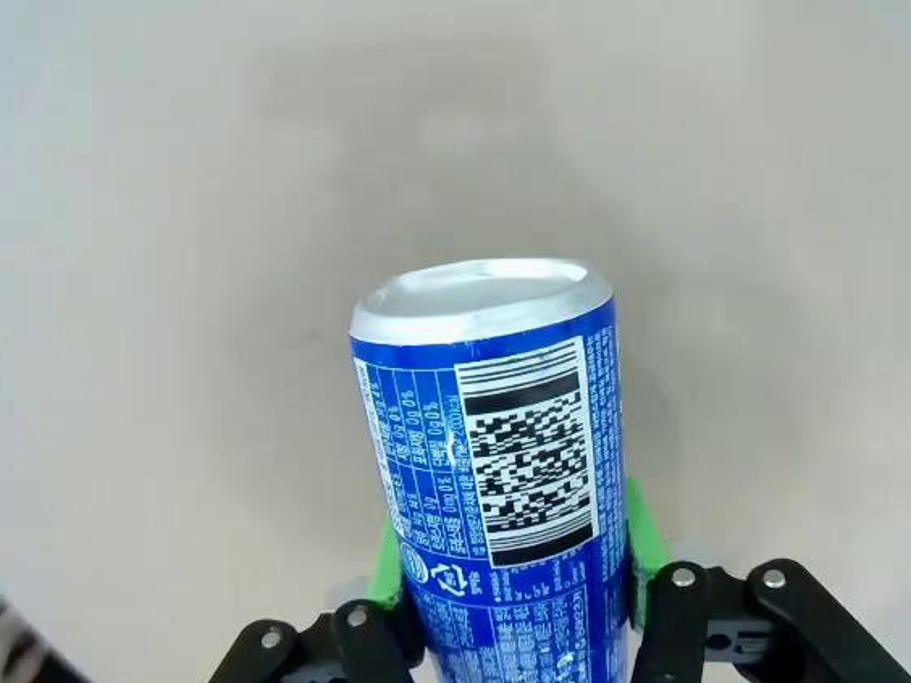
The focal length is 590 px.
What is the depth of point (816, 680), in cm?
7.6
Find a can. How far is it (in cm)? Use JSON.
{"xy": [488, 357], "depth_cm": 9.4}
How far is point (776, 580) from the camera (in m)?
0.095
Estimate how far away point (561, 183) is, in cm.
15.8
